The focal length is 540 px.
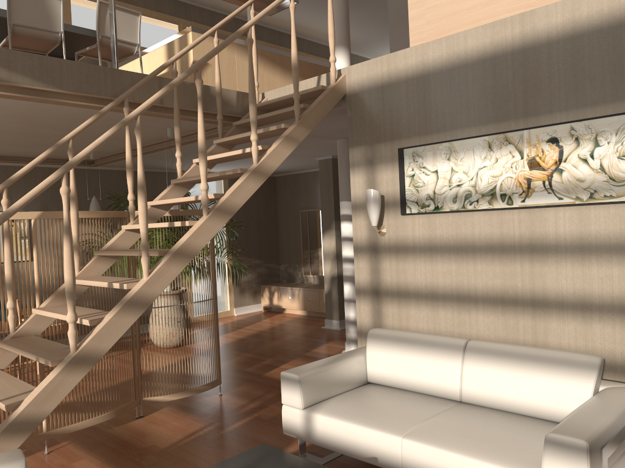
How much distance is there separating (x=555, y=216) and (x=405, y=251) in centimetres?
109

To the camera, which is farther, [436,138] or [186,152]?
[186,152]

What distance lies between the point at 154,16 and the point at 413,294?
6.41m

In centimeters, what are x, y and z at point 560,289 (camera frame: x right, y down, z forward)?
(147, 33, 321)

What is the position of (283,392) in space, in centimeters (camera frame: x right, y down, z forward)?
(-18, 97, 330)

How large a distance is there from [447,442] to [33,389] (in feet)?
6.96

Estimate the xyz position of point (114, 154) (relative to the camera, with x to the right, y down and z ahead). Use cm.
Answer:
(-249, -100, 680)

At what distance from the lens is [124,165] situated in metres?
7.42

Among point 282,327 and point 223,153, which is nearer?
point 223,153

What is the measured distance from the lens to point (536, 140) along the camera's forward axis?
326 cm

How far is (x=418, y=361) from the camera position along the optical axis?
132 inches

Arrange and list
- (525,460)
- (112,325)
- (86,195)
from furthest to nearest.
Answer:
(86,195), (112,325), (525,460)

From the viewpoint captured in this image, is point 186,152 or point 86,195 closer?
point 186,152

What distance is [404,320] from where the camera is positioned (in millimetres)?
4001

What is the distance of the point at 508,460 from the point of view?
7.83 ft

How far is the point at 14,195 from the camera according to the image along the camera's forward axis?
6.71m

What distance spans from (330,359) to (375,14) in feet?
25.0

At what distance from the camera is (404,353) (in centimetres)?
344

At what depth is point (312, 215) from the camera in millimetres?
9229

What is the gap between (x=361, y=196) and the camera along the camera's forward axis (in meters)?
4.23

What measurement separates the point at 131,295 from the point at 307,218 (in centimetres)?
645

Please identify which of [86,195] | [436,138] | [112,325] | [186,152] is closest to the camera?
[112,325]

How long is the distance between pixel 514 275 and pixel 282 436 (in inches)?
75.4
